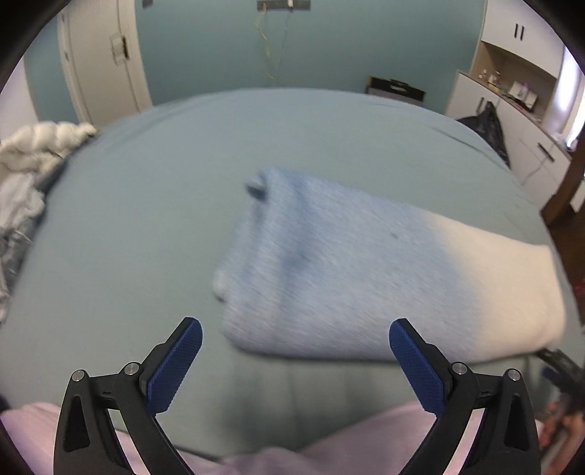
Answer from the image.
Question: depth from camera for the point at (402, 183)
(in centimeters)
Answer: Roughly 31.6 cm from the viewpoint.

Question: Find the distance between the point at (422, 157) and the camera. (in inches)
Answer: Looks like 14.7 in.

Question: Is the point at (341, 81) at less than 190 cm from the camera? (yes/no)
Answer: Yes

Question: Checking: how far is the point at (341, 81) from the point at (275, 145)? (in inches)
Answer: I get 54.0 in.

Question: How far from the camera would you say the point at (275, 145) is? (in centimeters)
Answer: Somewhere near 35.4 cm.

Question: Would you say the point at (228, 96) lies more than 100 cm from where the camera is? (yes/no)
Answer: No

